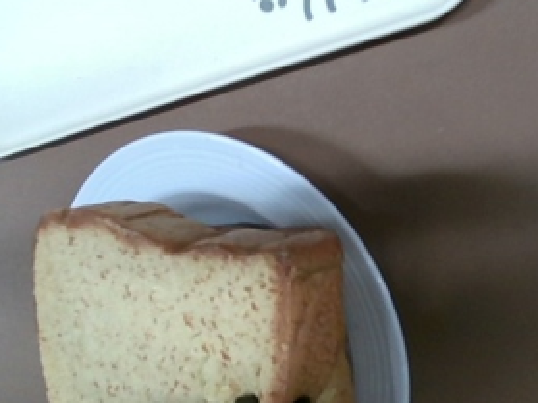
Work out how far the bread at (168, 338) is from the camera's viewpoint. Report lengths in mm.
The camera is separated from the bread at (168, 338) by 166 mm.
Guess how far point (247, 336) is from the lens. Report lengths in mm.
The camera sees point (247, 336) at a depth of 149 mm.
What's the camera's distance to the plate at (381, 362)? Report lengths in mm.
The plate at (381, 362) lies at roughly 262 mm from the camera.
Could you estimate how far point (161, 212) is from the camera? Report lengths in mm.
Point (161, 212) appears at a camera distance of 195 mm.
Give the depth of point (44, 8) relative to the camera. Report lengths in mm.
In this image, the depth of point (44, 8) is roughly 377 mm.
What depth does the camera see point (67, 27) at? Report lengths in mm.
Point (67, 27) is at a depth of 370 mm.
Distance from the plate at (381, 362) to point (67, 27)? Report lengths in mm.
A straight line from point (67, 27) to the plate at (381, 362) would be 264 mm long.
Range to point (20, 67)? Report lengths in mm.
Point (20, 67) is at a depth of 401 mm.
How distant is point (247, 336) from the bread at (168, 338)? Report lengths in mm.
The segment joining the bread at (168, 338) and point (247, 336) has a length of 28 mm.
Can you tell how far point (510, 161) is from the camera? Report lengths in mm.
The estimated depth of point (510, 161) from the camera is 248 mm.
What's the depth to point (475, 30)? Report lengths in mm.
Point (475, 30) appears at a camera distance of 245 mm.
